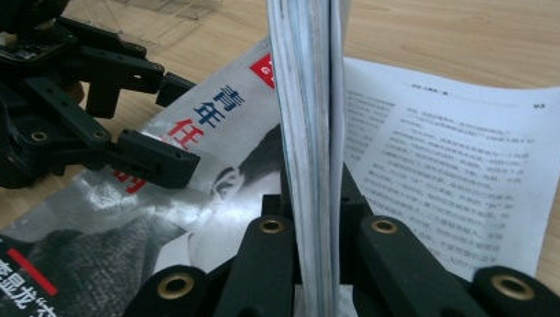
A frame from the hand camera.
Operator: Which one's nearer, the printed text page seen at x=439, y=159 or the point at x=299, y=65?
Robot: point at x=299, y=65
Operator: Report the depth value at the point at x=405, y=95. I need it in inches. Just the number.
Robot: 7.9
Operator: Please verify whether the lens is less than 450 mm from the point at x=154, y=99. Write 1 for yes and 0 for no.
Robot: 1
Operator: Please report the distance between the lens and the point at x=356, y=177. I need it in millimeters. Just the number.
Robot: 168
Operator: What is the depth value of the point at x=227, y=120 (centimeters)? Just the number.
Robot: 19.6
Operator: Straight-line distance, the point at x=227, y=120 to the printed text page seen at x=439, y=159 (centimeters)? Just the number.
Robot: 13.0
